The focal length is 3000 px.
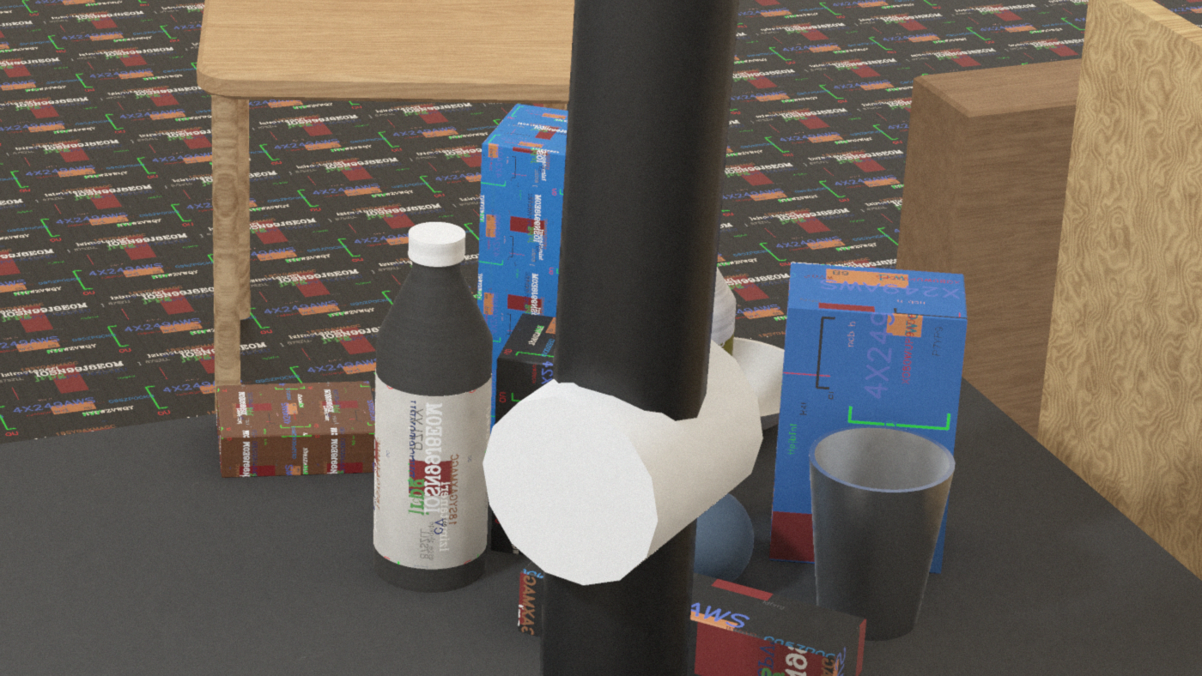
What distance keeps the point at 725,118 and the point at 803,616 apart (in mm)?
353

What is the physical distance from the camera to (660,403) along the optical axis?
4.438 ft

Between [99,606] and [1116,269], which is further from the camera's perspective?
[1116,269]

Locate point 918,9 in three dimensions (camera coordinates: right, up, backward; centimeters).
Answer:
(51.7, 53.6, -488.6)

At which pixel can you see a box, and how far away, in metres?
(295, 429), 1.763 metres

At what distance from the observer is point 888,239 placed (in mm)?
3999

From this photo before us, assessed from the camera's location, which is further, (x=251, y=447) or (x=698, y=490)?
(x=251, y=447)

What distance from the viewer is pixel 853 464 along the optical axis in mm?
1645

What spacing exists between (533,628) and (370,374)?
1.963m

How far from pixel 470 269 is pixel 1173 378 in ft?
6.504

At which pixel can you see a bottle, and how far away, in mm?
(432, 423), 1607 mm

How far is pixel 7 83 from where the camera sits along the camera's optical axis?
4.390m

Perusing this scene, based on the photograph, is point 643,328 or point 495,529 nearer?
point 643,328

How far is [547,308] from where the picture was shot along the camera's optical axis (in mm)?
1770

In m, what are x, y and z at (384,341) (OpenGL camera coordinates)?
(-0.116, -0.002, -1.605)

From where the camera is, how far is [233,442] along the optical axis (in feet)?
5.751

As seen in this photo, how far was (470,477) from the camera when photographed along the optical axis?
5.349ft

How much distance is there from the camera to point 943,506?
5.257 feet

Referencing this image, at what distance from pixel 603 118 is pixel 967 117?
158.9 centimetres
